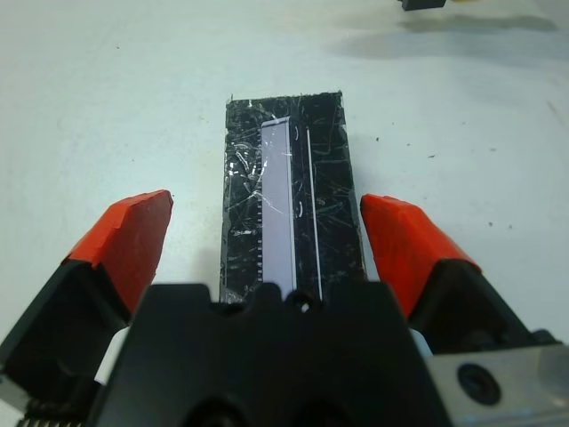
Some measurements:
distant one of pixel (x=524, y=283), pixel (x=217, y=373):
pixel (x=524, y=283)
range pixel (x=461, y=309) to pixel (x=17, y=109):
31.9 cm
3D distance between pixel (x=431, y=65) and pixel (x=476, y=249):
15.3 cm
